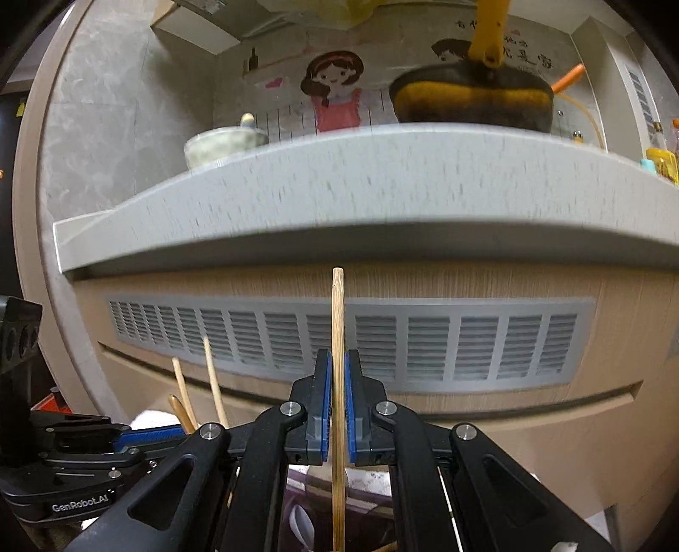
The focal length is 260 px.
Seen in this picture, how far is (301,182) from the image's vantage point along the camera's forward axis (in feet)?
0.466

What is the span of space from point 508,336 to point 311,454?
0.535ft

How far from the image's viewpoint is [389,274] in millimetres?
172

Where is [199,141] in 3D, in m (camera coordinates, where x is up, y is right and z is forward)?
(0.173, -0.164, 0.242)

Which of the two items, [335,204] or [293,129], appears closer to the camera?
[335,204]

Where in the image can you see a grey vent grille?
(425,340)

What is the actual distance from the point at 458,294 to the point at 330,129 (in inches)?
26.98

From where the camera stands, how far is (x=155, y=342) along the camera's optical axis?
27.1 cm

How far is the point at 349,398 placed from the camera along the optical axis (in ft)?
0.304

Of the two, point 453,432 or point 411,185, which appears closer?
point 453,432

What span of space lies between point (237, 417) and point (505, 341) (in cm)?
29.4

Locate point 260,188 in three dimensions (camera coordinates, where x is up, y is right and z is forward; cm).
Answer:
(6.2, -4.8, 14.9)

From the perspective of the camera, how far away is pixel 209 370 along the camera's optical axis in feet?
0.599

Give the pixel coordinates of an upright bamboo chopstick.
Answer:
[338,382]

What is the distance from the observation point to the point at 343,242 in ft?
0.555

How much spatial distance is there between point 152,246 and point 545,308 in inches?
12.90

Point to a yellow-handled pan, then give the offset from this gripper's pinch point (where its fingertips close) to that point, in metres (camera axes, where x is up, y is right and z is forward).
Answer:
(471, 102), offset (0.278, 0.173, 0.114)

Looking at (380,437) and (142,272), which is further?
(142,272)

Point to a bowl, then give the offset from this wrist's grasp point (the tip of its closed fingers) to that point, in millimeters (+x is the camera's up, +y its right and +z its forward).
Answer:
[221,147], offset (199, -136, 119)

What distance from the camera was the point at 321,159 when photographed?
0.443ft

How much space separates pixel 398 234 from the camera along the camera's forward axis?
0.153 m
